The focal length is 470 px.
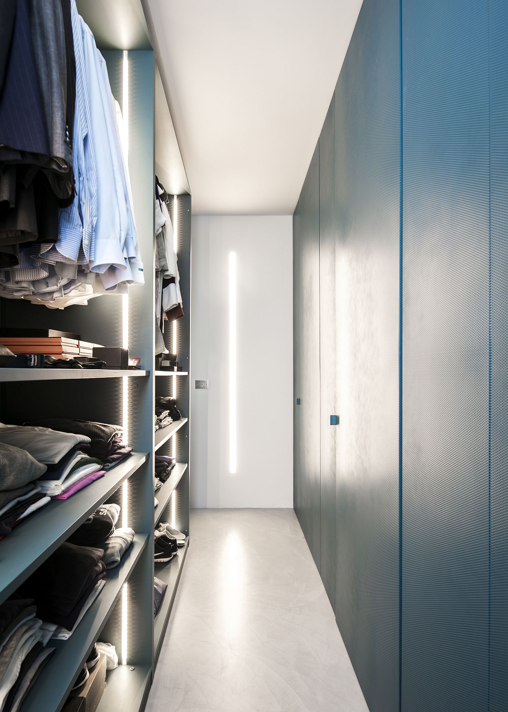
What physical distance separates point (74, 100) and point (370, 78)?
1065 millimetres

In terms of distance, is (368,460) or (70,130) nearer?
(70,130)

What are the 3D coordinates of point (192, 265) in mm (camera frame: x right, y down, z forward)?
(-544, -800, 4164)

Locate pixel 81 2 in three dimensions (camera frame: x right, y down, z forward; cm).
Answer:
(-56, -114, 152)

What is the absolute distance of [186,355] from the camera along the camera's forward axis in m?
3.31

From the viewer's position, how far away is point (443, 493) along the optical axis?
1018 millimetres

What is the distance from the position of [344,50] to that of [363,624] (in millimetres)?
2289

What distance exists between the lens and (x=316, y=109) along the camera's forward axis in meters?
2.49

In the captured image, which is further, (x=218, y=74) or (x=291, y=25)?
(x=218, y=74)

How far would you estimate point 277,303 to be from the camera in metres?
4.19

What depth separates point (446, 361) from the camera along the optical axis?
101 cm

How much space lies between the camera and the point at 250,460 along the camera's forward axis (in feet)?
13.6

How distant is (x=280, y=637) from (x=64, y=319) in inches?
65.3

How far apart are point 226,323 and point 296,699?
294 centimetres

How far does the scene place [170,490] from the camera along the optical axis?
256 centimetres

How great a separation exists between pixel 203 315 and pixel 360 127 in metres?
2.62

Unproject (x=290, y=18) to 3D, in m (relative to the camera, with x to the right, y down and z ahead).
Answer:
(0.14, -1.32, 1.83)

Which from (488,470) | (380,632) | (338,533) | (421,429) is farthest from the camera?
(338,533)

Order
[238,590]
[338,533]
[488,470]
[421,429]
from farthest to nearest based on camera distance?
1. [238,590]
2. [338,533]
3. [421,429]
4. [488,470]

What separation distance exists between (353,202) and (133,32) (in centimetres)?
101

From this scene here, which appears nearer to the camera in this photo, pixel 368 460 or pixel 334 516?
pixel 368 460

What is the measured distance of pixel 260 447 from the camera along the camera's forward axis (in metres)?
4.16

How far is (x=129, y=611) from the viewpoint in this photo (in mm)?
1742
